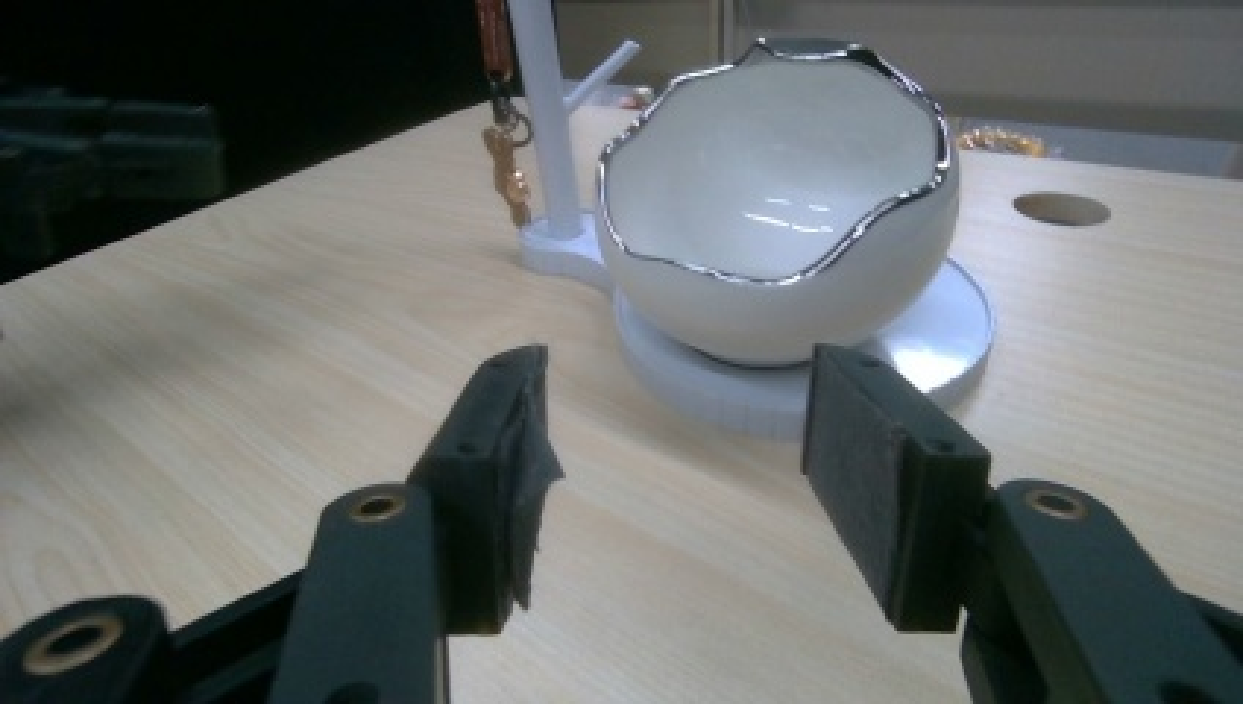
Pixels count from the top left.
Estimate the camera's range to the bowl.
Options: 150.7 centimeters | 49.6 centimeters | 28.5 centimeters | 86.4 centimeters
28.5 centimeters
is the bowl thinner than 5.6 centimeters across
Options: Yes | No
No
